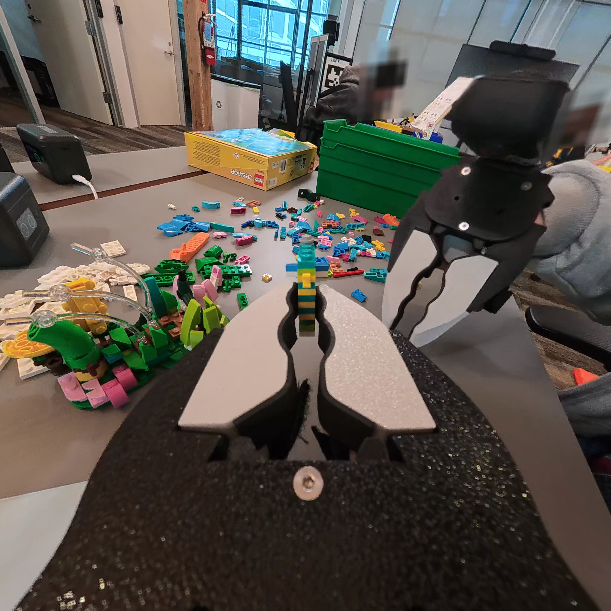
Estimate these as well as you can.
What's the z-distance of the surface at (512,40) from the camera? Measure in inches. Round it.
182 inches
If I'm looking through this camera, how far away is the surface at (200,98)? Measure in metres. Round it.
2.97 metres
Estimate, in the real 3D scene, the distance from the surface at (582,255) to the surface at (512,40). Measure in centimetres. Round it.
734 centimetres
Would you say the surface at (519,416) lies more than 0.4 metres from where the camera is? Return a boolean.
false
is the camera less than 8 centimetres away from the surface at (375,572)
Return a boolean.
true
